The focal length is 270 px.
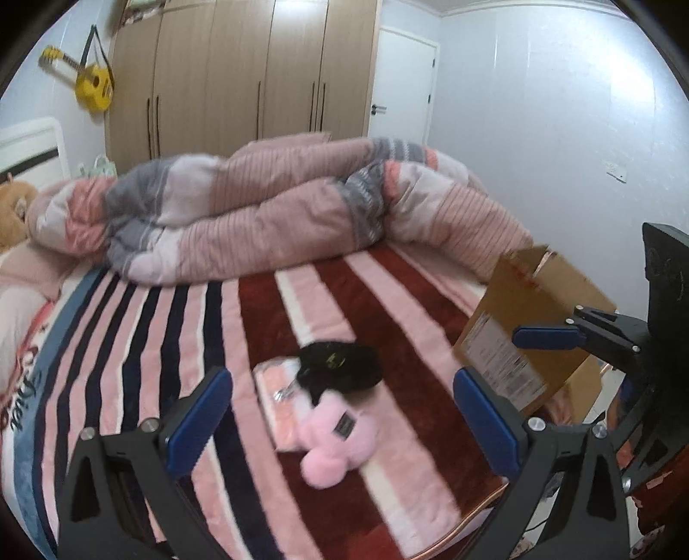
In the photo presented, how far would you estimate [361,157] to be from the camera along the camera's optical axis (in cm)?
58.0

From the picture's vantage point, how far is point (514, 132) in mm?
1597

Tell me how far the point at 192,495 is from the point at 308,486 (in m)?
0.129

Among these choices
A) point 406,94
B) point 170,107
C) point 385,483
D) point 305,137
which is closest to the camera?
point 385,483

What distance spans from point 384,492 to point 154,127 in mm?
2279

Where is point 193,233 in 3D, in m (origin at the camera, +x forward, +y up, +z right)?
(0.475, 0.119, -0.309)

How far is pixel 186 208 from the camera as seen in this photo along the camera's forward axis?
19.30 inches

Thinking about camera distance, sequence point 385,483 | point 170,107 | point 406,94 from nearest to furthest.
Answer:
point 385,483 < point 170,107 < point 406,94

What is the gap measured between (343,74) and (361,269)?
1.952m

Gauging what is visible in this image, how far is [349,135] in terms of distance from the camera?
1.917m

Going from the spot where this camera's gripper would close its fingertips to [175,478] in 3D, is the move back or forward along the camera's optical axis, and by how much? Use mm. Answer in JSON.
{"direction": "back", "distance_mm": 79}

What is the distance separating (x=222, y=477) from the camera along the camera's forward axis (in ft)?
0.674

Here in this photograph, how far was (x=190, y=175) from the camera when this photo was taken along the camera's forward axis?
469 mm

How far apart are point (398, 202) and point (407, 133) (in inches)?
103.39

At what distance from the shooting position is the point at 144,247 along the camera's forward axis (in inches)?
18.17

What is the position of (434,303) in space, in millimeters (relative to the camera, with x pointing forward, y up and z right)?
(452, -21, 161)

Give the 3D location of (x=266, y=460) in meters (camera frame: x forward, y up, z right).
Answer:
(0.229, -0.178, -0.081)

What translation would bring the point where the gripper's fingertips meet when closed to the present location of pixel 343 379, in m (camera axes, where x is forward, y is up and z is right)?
(0.151, -0.063, 0.001)

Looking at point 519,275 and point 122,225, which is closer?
point 519,275

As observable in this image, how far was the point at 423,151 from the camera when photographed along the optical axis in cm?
64.8

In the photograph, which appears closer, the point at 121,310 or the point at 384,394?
the point at 384,394

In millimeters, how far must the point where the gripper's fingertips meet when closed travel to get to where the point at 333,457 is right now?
138

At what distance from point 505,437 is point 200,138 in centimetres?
216.4

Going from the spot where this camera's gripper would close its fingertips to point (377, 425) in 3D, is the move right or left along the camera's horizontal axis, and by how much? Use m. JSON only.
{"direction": "right", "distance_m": 0.039}

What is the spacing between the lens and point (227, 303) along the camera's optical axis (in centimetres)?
43.1

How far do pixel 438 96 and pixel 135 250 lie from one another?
3.199 metres

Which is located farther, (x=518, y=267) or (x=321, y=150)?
(x=321, y=150)
